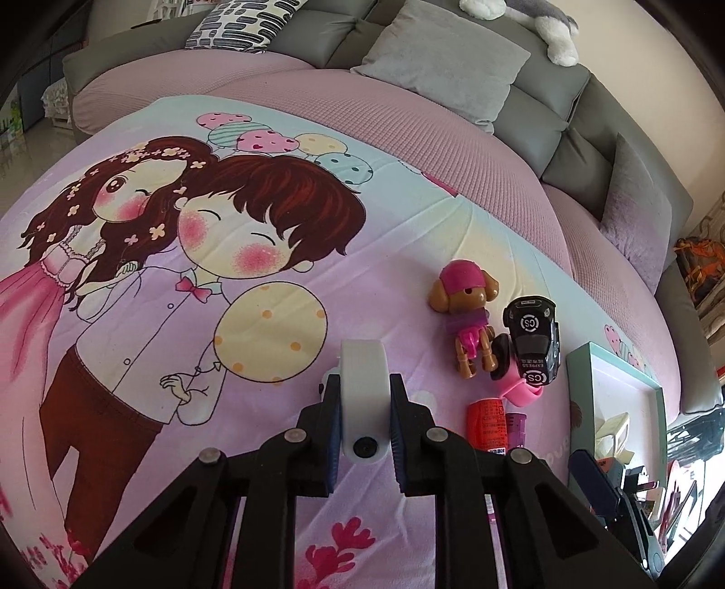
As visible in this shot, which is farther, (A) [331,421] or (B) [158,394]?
(B) [158,394]

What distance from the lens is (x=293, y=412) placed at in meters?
0.132

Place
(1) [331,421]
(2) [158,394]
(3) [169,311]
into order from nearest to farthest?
1. (1) [331,421]
2. (2) [158,394]
3. (3) [169,311]

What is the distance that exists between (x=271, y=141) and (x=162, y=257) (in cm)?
16.7

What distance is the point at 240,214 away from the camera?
0.176 metres

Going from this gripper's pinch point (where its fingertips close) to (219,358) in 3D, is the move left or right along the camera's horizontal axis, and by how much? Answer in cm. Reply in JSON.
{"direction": "left", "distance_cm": 7.4}

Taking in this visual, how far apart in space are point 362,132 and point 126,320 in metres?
0.354

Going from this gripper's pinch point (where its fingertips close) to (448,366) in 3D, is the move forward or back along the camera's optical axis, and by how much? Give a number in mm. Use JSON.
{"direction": "forward", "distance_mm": 42}

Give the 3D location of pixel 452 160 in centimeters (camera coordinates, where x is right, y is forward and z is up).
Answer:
(13.9, 36.2, 23.1)

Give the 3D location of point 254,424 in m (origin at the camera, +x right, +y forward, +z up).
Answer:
(-0.053, 0.122, -0.055)

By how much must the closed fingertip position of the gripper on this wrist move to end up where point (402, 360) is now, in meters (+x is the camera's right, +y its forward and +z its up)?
(0.025, 0.035, 0.006)

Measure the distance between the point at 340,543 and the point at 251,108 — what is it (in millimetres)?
445

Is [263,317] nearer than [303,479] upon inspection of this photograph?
No

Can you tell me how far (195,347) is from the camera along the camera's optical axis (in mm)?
130

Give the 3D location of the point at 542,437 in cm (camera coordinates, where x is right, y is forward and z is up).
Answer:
(14.2, 16.8, -9.8)

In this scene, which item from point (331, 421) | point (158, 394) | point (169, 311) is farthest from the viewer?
point (169, 311)

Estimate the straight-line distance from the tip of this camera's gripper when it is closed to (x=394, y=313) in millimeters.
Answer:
63

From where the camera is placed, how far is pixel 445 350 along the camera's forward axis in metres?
0.178

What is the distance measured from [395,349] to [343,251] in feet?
0.246

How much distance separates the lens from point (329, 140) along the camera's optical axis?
270 mm

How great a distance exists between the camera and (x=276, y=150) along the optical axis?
0.226 meters

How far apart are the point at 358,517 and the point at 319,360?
0.088 meters

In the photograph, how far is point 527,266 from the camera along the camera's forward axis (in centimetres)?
26.6

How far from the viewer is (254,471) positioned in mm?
61

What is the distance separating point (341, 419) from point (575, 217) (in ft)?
2.523

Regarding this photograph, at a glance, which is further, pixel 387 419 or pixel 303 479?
pixel 387 419

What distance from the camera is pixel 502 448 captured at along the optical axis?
0.140 metres
